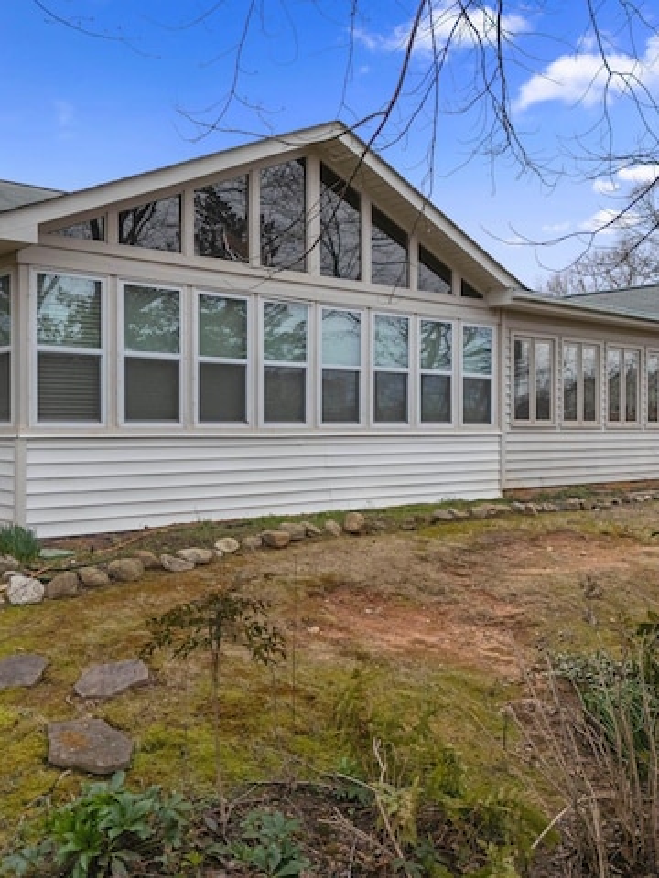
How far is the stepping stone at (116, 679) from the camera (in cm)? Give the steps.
Opposite edges: (73, 686), (149, 674)
Actual span ≈ 37.0 cm
Apparent span = √((149 − 73)² + (686 − 674)²) = 77 px
Focal length ≈ 730 px
Distance = focal length × actual span ÷ apparent span = 730 × 37.0 ÷ 77 = 350.8 cm
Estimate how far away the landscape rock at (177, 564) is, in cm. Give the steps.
Opposite edges: (159, 557), (195, 567)
Actual span ≈ 29.4 cm
Apparent span = √((195 − 159)² + (567 − 557)²) = 37 px
Distance = focal length × actual span ÷ apparent span = 730 × 29.4 ÷ 37 = 580.1 cm
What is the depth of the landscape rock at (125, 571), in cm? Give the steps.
Opposite edges: (106, 571), (144, 568)
Actual span ≈ 27.6 cm
Apparent span = √((144 − 106)² + (571 − 568)²) = 38 px
Distance = focal length × actual span ÷ apparent span = 730 × 27.6 ÷ 38 = 530.2 cm
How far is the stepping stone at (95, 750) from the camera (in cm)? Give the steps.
Opposite edges: (46, 747), (133, 747)
Actual span ≈ 33.6 cm
Apparent span = 133 − 46 = 87 px
Distance = focal length × actual span ÷ apparent span = 730 × 33.6 ÷ 87 = 281.9 cm
